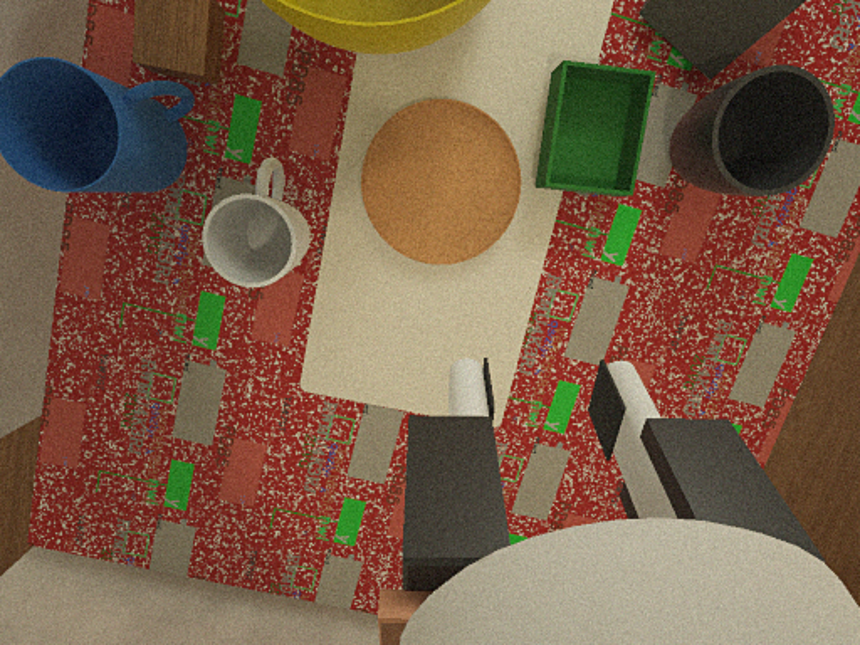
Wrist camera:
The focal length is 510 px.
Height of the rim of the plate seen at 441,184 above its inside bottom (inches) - 0.3in
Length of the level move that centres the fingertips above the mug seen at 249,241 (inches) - 6.7in
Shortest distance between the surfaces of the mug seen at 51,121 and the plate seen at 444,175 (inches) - 5.8in
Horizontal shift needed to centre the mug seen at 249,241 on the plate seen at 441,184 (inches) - 6.5in
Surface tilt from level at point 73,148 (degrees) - 89°
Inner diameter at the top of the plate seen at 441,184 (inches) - 5.7in
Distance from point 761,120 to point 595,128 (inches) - 5.7in
